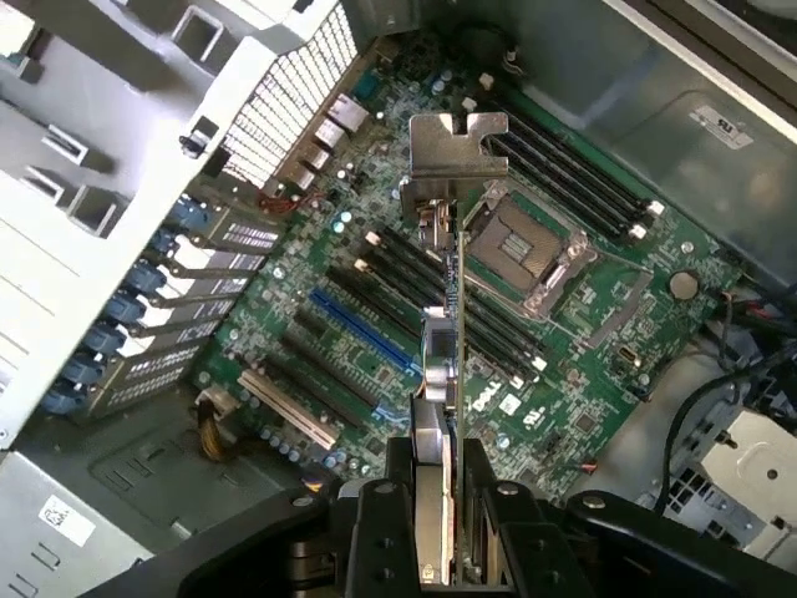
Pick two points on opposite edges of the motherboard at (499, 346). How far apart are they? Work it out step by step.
Real size ≈ 28.7 cm
Opposite edges: (303, 200), (614, 432)
Apparent size = sqrt((614 - 303)^2 + (432 - 200)^2) = 388 px
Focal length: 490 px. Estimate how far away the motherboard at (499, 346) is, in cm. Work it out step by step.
Depth = focal length * real size / apparent size = 490 * 28.7 / 388 = 36.2 cm
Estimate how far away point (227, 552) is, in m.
0.083
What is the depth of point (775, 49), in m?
0.203
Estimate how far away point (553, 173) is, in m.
0.350
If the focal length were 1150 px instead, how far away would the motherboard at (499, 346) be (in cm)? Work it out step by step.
Depth = focal length * real size / apparent size = 1150 * 28.7 / 388 = 85.1 cm
